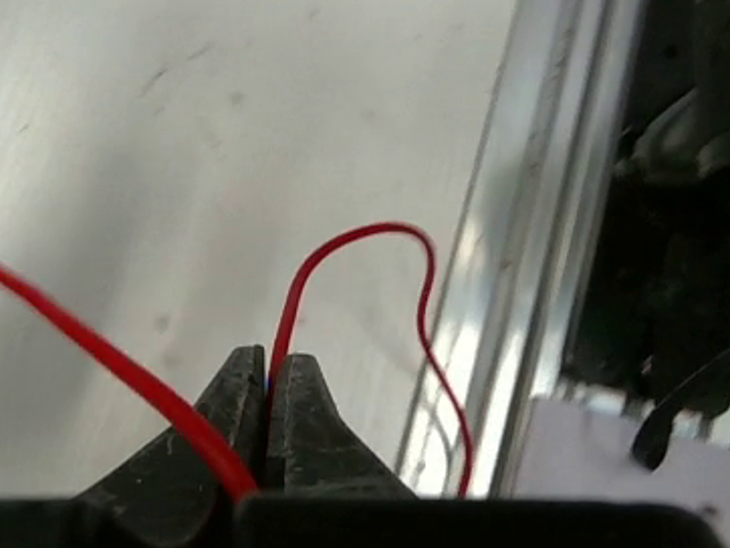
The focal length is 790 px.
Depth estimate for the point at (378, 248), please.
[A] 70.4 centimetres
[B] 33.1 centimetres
[B] 33.1 centimetres
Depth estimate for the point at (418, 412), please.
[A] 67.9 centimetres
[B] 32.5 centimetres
[B] 32.5 centimetres
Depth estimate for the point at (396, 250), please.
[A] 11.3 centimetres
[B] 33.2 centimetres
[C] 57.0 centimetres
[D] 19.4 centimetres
[B] 33.2 centimetres
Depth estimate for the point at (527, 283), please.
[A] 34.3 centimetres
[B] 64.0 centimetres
[A] 34.3 centimetres
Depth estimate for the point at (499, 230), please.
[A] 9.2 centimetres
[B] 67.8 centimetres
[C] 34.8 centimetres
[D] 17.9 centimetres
[C] 34.8 centimetres
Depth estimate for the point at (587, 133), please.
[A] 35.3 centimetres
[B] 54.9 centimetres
[A] 35.3 centimetres
